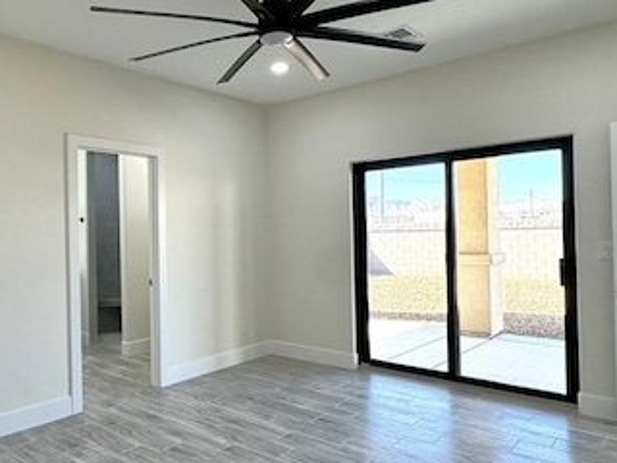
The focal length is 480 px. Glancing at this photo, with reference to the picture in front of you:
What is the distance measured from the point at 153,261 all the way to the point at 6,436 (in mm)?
1824

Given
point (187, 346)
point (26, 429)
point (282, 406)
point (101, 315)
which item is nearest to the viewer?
point (26, 429)

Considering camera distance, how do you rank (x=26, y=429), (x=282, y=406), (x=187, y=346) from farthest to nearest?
(x=187, y=346)
(x=282, y=406)
(x=26, y=429)

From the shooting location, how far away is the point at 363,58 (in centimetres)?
417

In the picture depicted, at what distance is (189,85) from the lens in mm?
4550

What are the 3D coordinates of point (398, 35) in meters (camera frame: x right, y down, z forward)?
(0.62, -1.48, 3.75)

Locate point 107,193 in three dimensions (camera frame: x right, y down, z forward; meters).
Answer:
(-2.99, -0.55, 6.54)

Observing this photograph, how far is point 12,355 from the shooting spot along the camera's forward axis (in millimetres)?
3109

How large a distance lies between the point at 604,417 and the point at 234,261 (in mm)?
3327

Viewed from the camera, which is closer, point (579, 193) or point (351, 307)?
point (579, 193)

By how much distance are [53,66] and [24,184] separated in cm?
96

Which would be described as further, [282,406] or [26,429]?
[282,406]

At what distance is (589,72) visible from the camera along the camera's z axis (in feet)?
12.8

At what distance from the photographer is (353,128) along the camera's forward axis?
16.3 ft

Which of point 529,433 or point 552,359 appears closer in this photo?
point 529,433

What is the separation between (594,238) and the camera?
156 inches

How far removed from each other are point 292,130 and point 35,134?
280cm

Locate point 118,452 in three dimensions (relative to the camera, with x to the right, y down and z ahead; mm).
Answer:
(-1242, 1417, 2896)

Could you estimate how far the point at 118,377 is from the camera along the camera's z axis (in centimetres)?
448

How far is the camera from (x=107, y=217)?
21.4 ft

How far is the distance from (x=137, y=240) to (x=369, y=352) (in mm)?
2893

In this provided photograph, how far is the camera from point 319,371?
488 centimetres

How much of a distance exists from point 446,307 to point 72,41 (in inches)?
154
